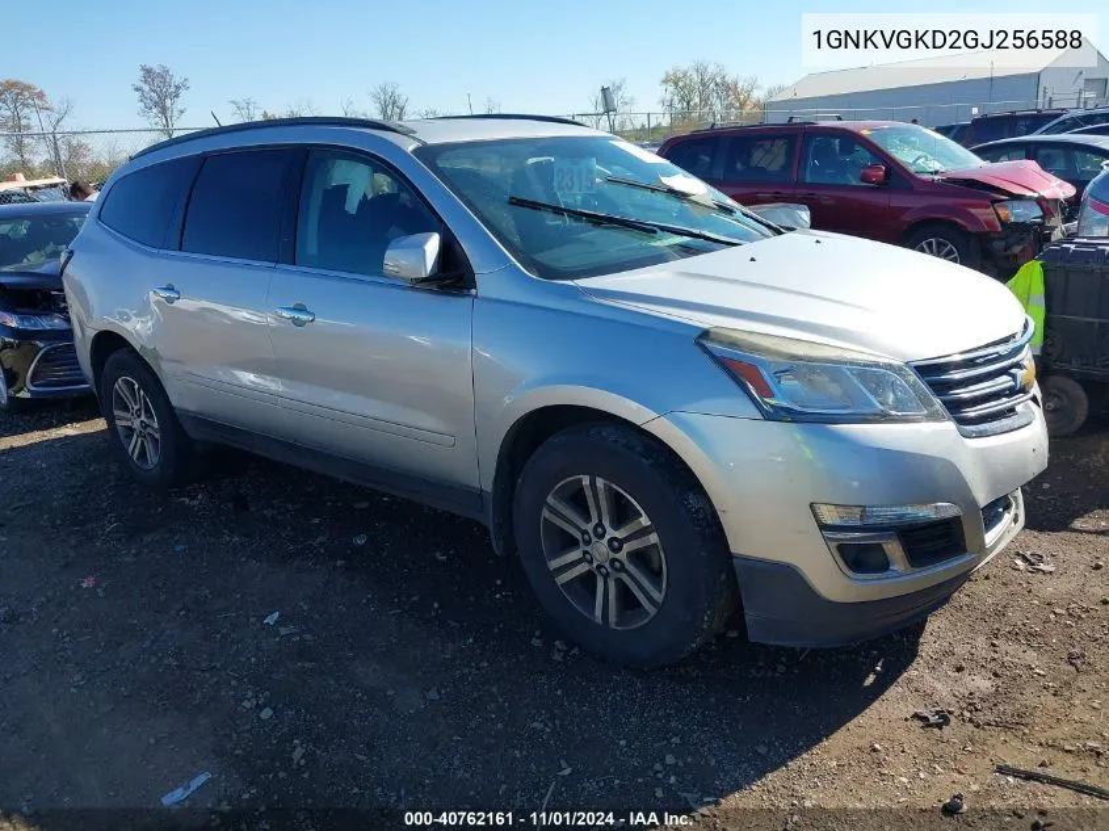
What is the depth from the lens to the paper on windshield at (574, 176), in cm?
393.2
